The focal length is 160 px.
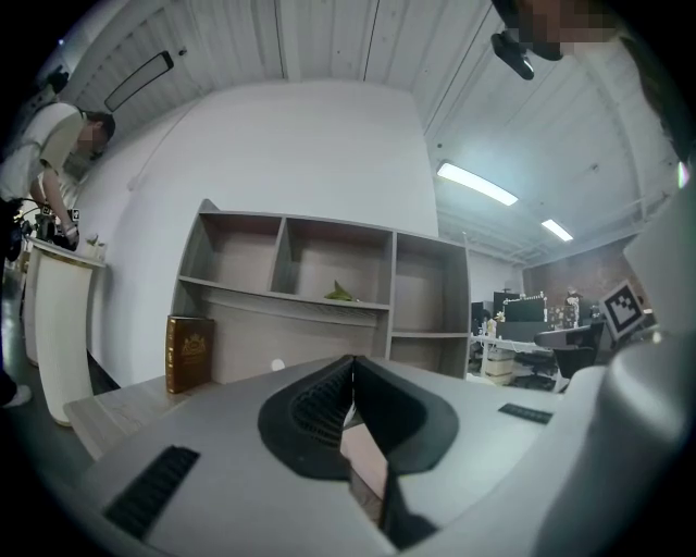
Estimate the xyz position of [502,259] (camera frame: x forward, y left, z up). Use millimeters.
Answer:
(3422, -4055, 479)

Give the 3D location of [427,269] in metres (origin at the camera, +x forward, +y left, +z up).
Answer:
(0.570, -0.285, 0.030)

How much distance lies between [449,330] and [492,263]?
4.321 m

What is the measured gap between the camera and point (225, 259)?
0.494m

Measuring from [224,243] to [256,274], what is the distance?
184mm

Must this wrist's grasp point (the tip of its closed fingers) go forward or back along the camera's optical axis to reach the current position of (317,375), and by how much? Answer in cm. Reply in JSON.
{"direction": "back", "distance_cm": 3.5}

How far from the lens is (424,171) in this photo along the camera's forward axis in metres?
0.689

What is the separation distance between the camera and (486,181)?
1.291m

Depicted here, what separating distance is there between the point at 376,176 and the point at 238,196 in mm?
585

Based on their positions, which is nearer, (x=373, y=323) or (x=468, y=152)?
(x=373, y=323)

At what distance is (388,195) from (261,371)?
0.797 meters

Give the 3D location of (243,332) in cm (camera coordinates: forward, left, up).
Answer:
(46.0, 34.4, -17.7)

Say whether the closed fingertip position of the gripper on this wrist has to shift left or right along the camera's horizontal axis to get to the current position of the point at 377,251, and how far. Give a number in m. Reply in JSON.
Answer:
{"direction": "right", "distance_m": 0.088}

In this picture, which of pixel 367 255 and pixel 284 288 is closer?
pixel 284 288

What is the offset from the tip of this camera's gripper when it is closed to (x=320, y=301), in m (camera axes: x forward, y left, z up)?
(0.273, 0.079, -0.005)

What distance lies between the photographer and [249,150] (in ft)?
1.997

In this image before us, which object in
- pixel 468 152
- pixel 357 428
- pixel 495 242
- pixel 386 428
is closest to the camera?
pixel 386 428

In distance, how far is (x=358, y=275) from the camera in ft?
1.766

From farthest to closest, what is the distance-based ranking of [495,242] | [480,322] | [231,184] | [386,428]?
[495,242] → [480,322] → [231,184] → [386,428]

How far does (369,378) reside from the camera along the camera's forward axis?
87 mm

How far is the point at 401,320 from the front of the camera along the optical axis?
52.5 cm

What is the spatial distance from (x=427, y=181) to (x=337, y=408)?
88.7cm

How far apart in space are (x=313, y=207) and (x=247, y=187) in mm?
312

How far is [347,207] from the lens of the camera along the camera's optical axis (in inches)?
23.26

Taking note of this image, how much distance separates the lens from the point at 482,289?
3162 millimetres

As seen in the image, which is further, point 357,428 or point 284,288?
point 284,288

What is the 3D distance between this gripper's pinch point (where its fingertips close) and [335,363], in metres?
0.024
